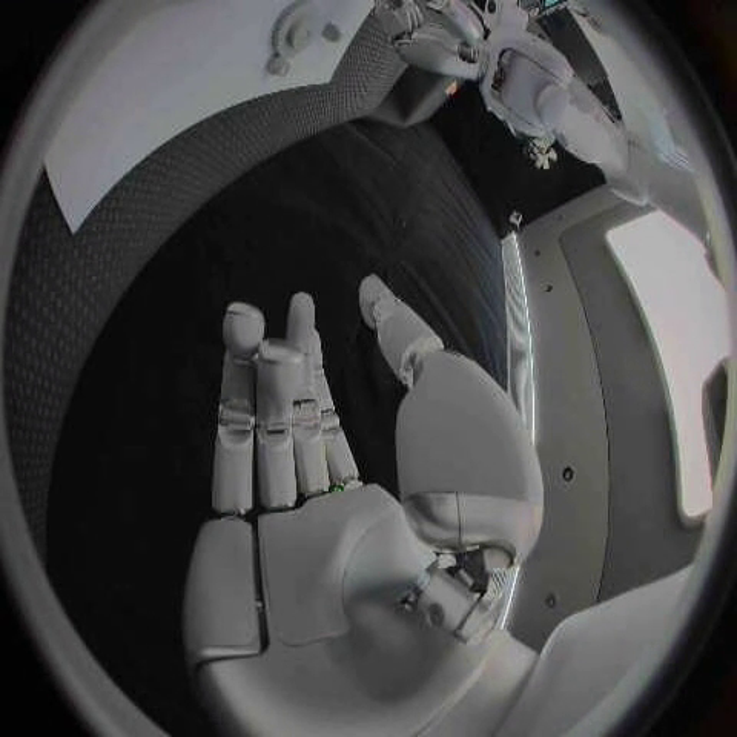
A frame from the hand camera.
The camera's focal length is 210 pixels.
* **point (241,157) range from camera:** 200mm.
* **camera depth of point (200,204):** 190mm.
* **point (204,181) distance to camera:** 170mm.
